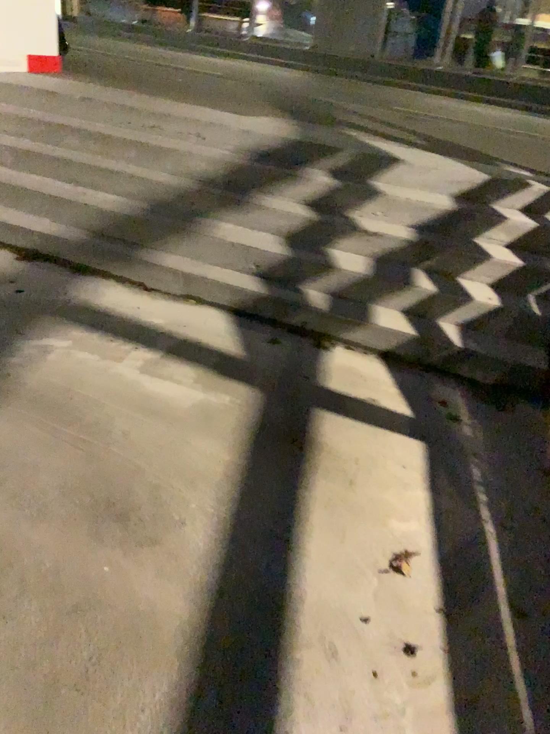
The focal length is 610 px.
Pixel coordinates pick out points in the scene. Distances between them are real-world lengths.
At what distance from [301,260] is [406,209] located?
2.52 feet

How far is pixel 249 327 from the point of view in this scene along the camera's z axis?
3.40 m

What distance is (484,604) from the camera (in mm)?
1836

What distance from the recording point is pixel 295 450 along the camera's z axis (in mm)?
2445

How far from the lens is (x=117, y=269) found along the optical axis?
372 centimetres

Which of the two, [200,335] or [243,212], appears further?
[243,212]

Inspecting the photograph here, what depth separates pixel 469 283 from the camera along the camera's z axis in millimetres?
3439

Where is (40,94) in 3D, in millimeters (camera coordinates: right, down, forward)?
(-1852, -2092, 4801)

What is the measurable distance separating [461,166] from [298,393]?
2.19 meters

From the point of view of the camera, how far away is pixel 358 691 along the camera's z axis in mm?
1539

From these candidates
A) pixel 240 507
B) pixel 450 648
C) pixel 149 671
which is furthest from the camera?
pixel 240 507

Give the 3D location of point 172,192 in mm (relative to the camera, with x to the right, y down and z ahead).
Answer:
(-687, -1123, 4082)

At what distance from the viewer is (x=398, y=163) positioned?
404 cm

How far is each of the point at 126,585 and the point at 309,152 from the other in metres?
3.26

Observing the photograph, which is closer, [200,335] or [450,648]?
[450,648]

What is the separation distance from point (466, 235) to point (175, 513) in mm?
2528

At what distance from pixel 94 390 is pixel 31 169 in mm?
2388

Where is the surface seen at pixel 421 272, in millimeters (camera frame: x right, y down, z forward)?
(854, -502, 3516)

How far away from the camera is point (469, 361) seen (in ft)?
10.4

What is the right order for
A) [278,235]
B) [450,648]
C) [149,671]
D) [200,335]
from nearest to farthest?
[149,671] < [450,648] < [200,335] < [278,235]

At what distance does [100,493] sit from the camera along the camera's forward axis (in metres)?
2.05

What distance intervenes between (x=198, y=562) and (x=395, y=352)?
5.80 feet

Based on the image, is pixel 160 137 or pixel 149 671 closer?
pixel 149 671
